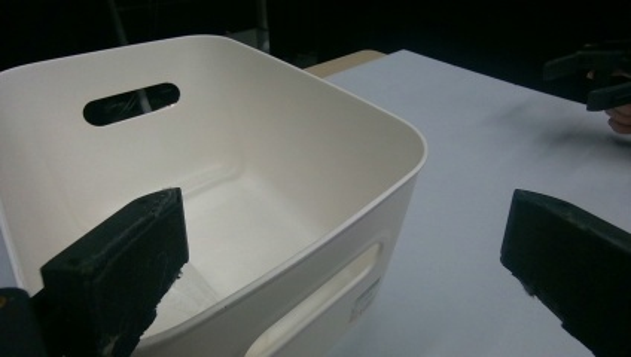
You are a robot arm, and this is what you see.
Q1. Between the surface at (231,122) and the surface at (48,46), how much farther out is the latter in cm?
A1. Approx. 78.5 cm

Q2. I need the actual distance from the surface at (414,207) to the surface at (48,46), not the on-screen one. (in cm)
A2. Approx. 140.3 cm

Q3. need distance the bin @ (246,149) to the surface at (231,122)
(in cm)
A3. Approx. 3.3 cm

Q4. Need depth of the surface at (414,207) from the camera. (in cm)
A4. Approx. 34.8 cm

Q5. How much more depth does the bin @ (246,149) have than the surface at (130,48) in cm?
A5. Approx. 8.7 cm

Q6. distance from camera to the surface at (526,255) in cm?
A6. Approx. 8.0 cm

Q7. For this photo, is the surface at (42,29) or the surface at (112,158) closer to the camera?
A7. The surface at (112,158)

